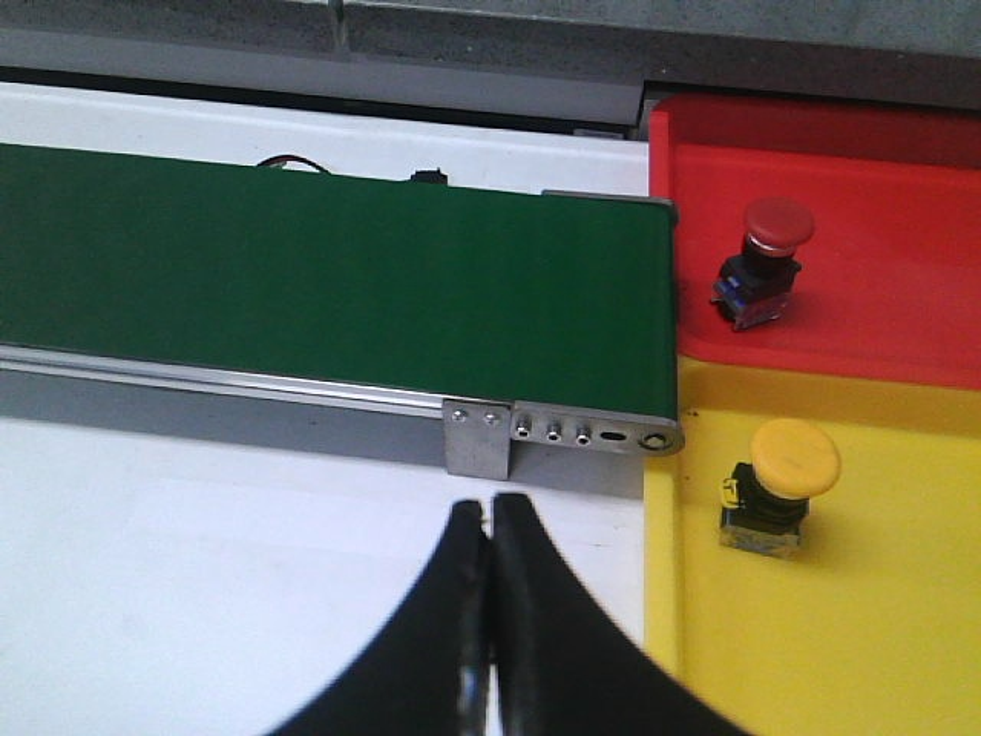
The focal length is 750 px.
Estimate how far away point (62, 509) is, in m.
0.391
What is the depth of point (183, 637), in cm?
35.1
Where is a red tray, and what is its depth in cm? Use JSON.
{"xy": [886, 290], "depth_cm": 48.5}
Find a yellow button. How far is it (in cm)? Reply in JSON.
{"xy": [794, 459], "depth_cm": 32.6}
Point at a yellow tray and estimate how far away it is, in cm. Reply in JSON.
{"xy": [849, 637], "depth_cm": 35.1}
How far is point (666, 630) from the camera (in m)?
0.331
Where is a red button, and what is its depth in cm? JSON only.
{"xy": [777, 221], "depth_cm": 41.5}
